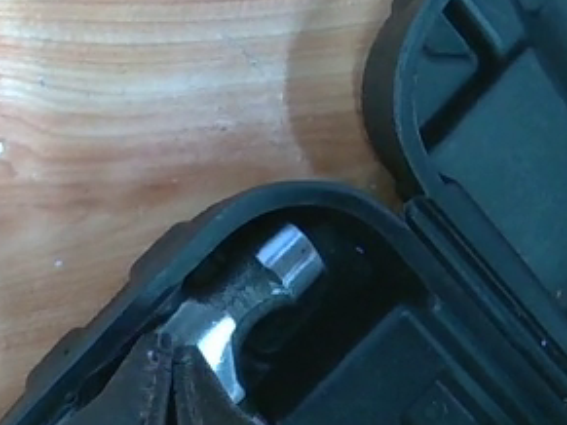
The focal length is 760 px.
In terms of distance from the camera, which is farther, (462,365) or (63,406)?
(462,365)

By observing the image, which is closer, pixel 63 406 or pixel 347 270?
pixel 63 406

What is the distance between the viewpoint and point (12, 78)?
0.518 feet

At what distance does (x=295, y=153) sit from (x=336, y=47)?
1.01 inches

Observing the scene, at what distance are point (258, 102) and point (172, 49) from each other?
2.3 centimetres

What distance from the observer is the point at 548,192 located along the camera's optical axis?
184mm

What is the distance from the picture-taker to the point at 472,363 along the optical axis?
0.174 m

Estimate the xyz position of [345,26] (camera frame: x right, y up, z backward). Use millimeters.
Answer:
(14, 42, -182)

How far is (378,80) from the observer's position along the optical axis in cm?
16.6

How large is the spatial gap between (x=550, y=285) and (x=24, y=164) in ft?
0.402

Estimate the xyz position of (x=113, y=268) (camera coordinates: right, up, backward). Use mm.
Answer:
(-39, -13, -171)

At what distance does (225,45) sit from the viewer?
6.80 inches

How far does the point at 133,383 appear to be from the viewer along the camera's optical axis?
112 millimetres

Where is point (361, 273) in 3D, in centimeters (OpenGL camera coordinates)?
(1.6, -1.4, -17.0)

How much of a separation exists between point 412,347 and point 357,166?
0.149 ft

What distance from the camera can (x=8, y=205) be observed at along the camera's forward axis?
0.528 feet

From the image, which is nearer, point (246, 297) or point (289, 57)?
point (246, 297)

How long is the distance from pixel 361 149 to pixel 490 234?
0.038m

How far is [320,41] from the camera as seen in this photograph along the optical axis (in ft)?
0.590

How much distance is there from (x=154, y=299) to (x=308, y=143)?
5.7 centimetres

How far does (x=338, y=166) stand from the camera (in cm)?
18.6
